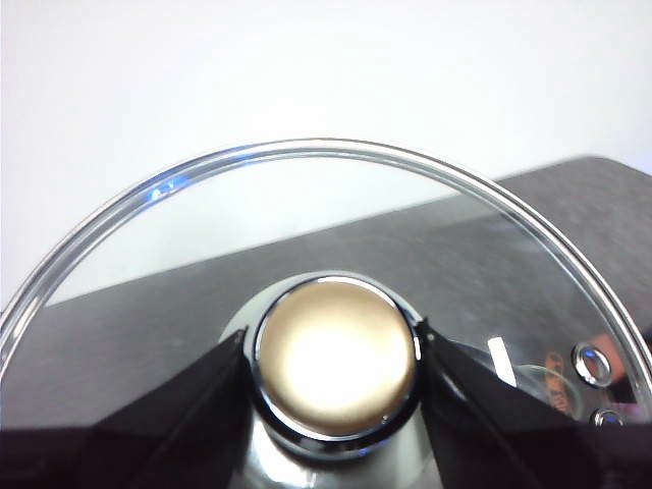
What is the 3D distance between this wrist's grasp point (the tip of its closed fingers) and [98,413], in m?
0.56

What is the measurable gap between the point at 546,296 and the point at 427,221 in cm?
28.0

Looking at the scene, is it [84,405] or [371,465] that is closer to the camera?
[371,465]

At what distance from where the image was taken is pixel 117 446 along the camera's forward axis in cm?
6.2

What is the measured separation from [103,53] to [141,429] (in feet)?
2.23

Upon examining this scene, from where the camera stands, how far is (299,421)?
9.4 cm

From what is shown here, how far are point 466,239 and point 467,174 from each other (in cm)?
63.6

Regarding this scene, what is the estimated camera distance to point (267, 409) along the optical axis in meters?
0.10

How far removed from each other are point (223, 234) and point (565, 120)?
797mm

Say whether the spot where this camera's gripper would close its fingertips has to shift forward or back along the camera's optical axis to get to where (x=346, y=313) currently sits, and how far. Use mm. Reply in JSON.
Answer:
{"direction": "back", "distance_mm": 26}

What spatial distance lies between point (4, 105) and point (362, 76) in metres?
0.53

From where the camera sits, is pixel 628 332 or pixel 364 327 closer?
pixel 364 327

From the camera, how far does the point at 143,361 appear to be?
2.120ft

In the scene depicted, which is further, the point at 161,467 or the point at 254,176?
the point at 254,176

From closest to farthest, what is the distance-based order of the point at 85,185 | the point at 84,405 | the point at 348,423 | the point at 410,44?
the point at 348,423 → the point at 84,405 → the point at 85,185 → the point at 410,44

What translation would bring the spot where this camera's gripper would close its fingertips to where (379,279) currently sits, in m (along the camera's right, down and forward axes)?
(0.076, 0.030, 0.633)

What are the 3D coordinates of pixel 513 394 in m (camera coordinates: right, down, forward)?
(0.034, 0.028, 0.087)

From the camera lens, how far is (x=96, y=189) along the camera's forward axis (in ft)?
2.32

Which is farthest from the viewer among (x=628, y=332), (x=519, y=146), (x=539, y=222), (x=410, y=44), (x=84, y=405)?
(x=519, y=146)

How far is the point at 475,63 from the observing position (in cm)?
88.2

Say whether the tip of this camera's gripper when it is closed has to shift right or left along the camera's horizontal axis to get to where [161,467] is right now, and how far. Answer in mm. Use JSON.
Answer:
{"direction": "left", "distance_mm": 27}

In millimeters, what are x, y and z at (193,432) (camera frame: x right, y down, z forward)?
(-25, 34, 84)

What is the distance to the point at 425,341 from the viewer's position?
114mm

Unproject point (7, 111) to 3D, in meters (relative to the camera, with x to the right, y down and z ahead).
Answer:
(-0.431, -0.177, 0.612)

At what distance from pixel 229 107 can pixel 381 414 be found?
706 millimetres

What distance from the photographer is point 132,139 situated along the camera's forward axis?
2.279 feet

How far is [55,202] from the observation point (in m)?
0.69
